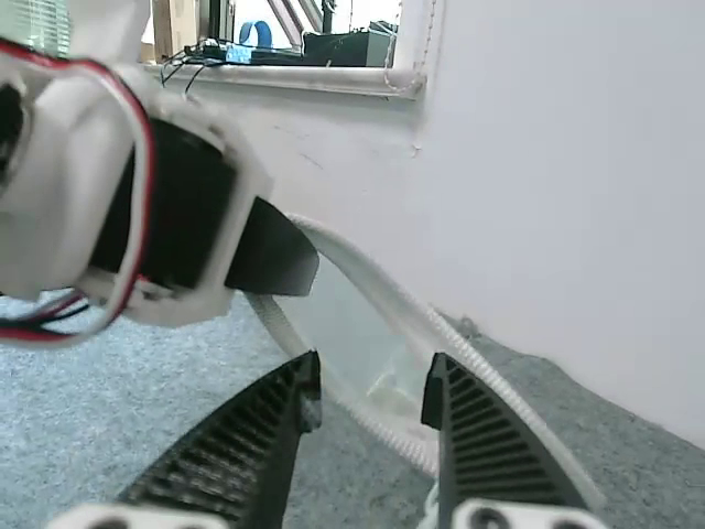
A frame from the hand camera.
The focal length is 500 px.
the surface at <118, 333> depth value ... 44.0 cm
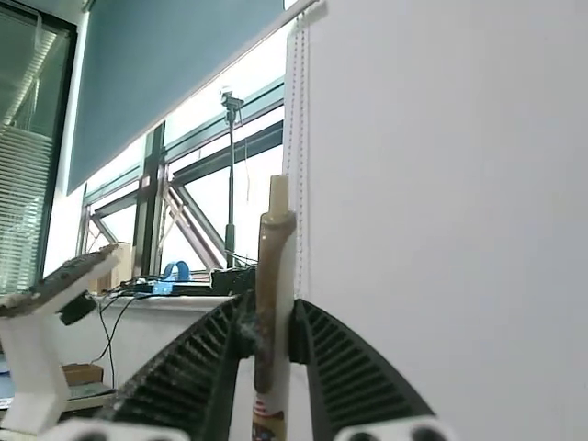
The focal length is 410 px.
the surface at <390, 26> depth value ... 61.9 cm
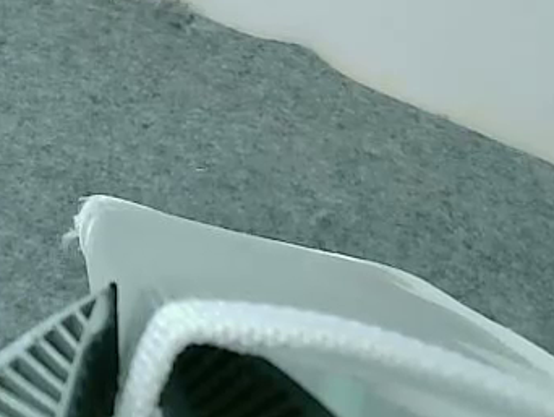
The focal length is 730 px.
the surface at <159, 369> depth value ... 11.1 cm
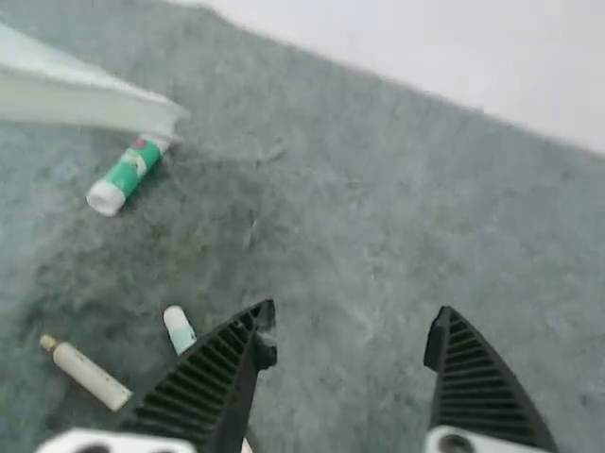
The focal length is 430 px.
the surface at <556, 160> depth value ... 37.0 cm
